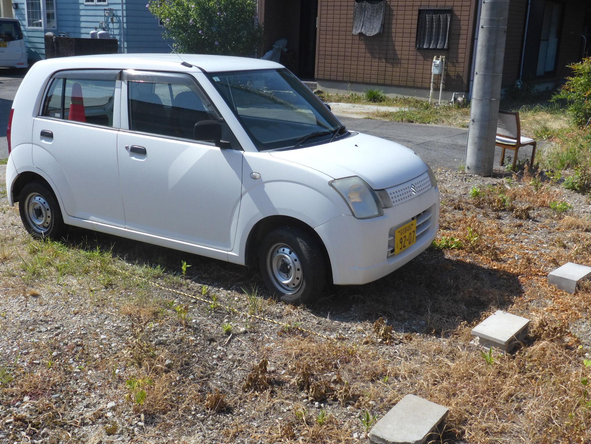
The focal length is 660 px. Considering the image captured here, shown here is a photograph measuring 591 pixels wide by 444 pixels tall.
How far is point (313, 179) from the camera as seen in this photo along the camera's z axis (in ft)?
14.3

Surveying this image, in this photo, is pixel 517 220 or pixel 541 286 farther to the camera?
pixel 517 220

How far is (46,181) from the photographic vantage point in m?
5.65

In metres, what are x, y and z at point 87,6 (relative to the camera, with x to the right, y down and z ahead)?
(-6.94, -7.19, 21.76)

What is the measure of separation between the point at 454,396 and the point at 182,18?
1443 centimetres

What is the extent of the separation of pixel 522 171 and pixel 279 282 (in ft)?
17.8

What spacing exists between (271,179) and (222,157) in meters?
0.44

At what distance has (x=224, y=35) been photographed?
1649 centimetres

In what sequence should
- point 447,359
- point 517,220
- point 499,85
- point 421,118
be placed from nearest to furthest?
point 447,359 < point 517,220 < point 499,85 < point 421,118

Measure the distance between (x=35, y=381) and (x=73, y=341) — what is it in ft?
1.67

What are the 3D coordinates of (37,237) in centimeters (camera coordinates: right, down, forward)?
(-234, 14, 587)

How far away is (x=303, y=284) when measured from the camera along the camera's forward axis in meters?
4.52

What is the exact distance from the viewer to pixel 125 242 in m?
5.95

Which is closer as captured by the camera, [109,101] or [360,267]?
[360,267]

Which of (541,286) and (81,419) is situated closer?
(81,419)

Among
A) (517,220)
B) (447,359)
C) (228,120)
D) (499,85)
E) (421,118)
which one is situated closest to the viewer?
(447,359)

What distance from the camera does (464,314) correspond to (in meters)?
4.60

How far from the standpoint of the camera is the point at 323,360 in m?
3.90

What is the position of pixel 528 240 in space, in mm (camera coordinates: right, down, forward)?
(2168, 177, 6181)

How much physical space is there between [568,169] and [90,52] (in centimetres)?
1316

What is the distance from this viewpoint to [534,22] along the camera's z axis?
17353 millimetres

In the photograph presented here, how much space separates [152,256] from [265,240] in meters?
1.43

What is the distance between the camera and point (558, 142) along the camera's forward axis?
1095 cm
